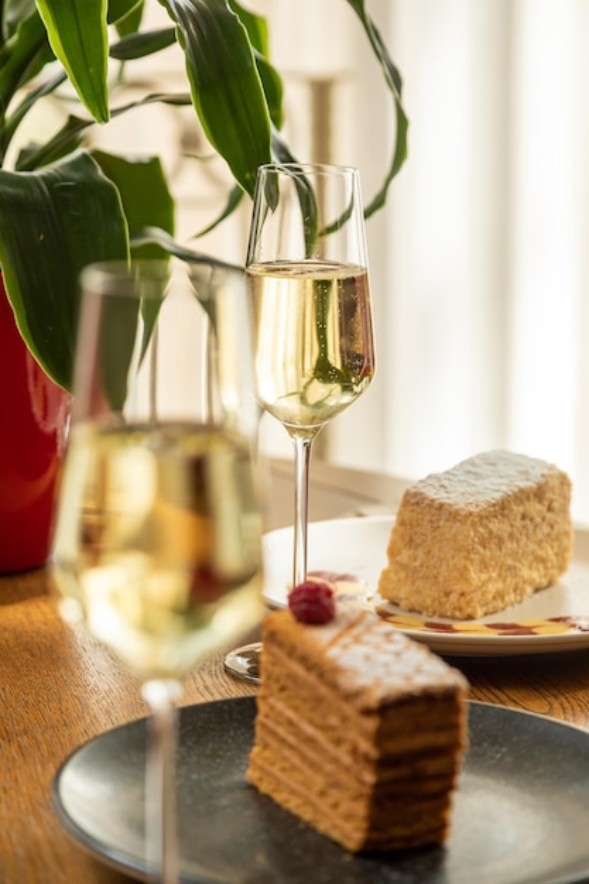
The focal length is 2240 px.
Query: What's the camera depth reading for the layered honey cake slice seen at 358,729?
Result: Looks like 65.4 cm.
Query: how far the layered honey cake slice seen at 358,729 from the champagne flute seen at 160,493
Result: Around 11.5 cm.
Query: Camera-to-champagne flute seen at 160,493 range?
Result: Maybe 58.0 cm.
